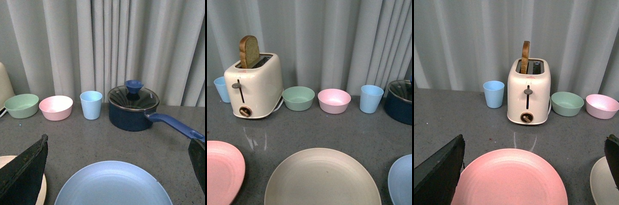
the pink plate at (511, 180) L-R distance from jaws: 2.6 cm left
Up or down in image to aim the jaws at the pink plate at (511, 180): down
tool tip to the pink plate at (511, 180) along axis: 17.4 cm
